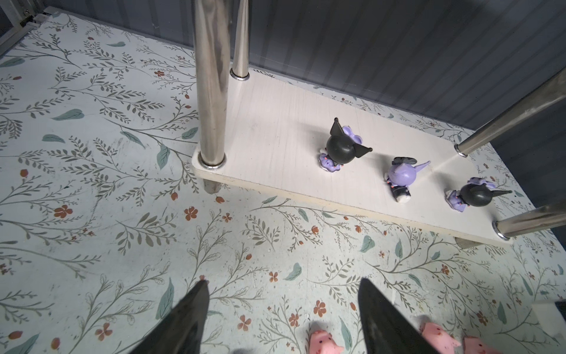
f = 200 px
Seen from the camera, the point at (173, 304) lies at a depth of 0.207 m.
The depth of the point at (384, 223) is 0.344 m.
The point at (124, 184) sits 0.248 m from the camera.
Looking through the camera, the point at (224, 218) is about 0.265 m away.
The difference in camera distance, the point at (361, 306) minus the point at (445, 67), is -0.404 m.
